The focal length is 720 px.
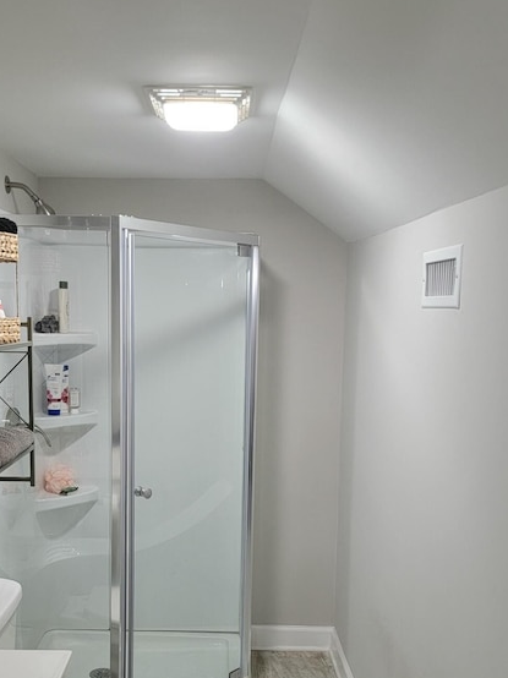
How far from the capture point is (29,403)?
2.23 meters

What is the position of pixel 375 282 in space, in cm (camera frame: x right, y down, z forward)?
(47, -22, 287)

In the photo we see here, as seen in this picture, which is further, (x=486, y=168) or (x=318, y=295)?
(x=318, y=295)

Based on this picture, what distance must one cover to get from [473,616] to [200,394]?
58.4 inches

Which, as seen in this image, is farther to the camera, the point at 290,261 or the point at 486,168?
the point at 290,261

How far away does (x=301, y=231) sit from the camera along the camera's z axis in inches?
137

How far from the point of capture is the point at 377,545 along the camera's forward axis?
267cm

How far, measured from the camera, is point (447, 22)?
4.03ft

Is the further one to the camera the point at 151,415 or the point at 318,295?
the point at 318,295

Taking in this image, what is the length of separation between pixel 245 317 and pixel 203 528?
2.91 feet

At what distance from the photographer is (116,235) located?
244 cm

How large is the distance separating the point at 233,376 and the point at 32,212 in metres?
1.16

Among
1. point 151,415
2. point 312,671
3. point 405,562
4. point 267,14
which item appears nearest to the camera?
point 267,14

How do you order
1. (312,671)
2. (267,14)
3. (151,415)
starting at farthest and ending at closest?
(312,671), (151,415), (267,14)

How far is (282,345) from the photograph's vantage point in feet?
11.5

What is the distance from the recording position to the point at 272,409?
3524mm

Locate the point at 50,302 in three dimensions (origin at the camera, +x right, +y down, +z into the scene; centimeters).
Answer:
(-70, -12, 246)

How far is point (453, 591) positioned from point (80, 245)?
159 centimetres

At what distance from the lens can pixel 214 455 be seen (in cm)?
295

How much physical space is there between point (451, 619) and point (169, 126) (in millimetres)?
1701

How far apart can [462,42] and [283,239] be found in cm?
225

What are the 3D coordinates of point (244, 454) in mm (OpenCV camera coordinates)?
(-42, 494, 3058)

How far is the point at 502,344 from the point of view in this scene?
1581 mm
